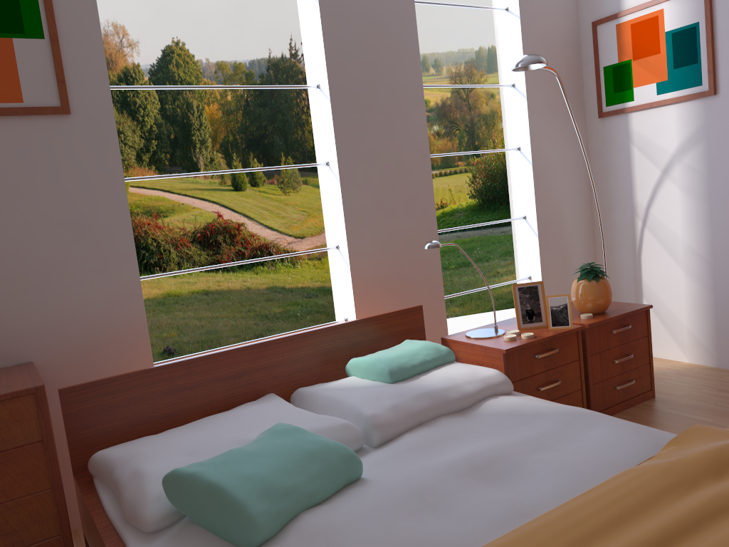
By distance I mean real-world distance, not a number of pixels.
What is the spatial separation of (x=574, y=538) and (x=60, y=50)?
2135mm

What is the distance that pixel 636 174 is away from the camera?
338 centimetres

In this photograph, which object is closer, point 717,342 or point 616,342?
point 616,342

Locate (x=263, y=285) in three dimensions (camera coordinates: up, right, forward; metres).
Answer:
(-0.09, -0.77, 4.79)

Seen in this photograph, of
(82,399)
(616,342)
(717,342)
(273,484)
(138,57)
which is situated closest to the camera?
(273,484)

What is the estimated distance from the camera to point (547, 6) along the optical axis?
11.1ft

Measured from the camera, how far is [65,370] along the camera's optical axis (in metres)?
2.20

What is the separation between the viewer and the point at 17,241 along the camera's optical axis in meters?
2.10

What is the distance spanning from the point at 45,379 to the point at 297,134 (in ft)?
10.1

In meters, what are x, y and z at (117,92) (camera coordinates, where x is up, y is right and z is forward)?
(1.20, -1.65, 4.21)

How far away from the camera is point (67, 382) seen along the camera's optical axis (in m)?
2.20

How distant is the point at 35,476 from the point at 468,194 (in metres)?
4.09

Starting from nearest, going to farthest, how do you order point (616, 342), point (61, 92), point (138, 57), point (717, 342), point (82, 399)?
point (82, 399) < point (61, 92) < point (616, 342) < point (717, 342) < point (138, 57)

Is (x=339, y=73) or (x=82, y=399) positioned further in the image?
(x=339, y=73)

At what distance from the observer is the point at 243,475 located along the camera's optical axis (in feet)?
4.83

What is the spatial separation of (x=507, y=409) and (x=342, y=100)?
1492 millimetres

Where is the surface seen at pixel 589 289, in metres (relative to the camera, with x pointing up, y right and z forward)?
(-0.07, 0.97, 2.71)

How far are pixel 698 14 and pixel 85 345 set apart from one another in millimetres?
3037

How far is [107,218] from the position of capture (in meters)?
2.25

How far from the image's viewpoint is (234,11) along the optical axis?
4.58 metres

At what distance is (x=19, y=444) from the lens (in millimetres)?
1769

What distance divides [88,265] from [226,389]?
655mm

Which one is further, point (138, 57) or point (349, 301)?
point (138, 57)
